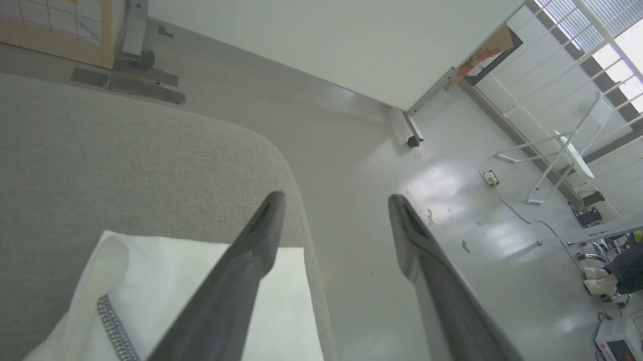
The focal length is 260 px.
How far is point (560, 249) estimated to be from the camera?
6.130 feet

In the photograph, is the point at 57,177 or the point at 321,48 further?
the point at 321,48

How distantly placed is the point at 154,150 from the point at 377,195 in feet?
2.974

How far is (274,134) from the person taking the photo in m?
0.903

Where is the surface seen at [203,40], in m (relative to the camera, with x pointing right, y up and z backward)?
(-0.432, 0.515, -0.944)

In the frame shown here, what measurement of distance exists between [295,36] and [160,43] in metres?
0.434

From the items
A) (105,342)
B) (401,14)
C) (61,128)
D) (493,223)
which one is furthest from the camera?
(493,223)

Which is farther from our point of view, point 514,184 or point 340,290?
point 514,184

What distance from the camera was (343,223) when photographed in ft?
2.925

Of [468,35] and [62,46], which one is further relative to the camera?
[468,35]

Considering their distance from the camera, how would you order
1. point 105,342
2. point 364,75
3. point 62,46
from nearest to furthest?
1. point 105,342
2. point 62,46
3. point 364,75

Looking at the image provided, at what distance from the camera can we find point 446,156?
5.339ft

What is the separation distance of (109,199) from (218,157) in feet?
0.362

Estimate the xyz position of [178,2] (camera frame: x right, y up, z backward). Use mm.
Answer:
(-410, 511, -731)

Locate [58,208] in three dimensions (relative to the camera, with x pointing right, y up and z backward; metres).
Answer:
(-0.188, -0.020, -0.183)

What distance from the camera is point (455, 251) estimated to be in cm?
117.4

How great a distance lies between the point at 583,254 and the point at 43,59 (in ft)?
10.880

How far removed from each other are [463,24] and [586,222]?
2.708 m

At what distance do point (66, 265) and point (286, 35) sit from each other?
35.81 inches

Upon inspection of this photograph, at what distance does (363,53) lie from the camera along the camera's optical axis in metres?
1.015

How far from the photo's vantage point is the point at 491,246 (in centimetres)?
137.2

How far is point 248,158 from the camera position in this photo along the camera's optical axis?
0.319m

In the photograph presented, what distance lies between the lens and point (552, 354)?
3.832ft
